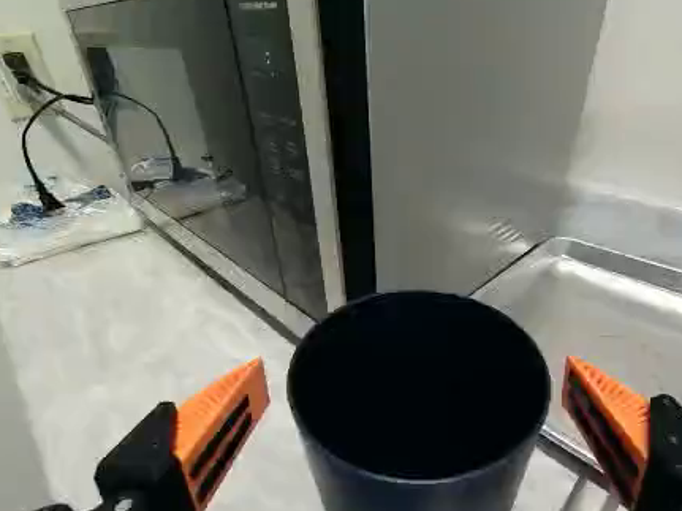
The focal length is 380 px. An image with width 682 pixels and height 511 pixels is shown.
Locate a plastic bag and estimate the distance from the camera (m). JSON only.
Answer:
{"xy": [57, 222], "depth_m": 0.599}

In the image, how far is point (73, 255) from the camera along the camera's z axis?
0.585 meters

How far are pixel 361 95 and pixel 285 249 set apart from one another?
0.434 ft

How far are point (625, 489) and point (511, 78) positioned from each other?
0.963 ft

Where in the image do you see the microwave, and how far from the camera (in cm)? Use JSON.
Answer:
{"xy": [470, 76], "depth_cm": 25.8}

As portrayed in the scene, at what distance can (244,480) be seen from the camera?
270 mm

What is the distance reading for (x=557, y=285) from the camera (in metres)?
0.435

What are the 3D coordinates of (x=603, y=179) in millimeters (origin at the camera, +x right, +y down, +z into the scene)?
(357, -106, 469)

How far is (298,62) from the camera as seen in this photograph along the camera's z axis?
0.206m

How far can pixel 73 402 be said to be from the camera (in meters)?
0.358

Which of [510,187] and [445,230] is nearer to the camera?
[445,230]

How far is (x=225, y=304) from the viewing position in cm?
45.7

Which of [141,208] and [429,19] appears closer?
[429,19]

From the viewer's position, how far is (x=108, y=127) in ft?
1.839

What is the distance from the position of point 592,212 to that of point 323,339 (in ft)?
1.588

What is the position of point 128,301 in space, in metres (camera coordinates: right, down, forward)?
(-0.238, 0.055, 0.481)

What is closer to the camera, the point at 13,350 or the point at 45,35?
the point at 13,350

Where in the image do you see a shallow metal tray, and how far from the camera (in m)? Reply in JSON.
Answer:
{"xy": [628, 325], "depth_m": 0.353}

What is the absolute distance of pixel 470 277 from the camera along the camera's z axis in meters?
0.368

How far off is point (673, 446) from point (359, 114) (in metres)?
0.198
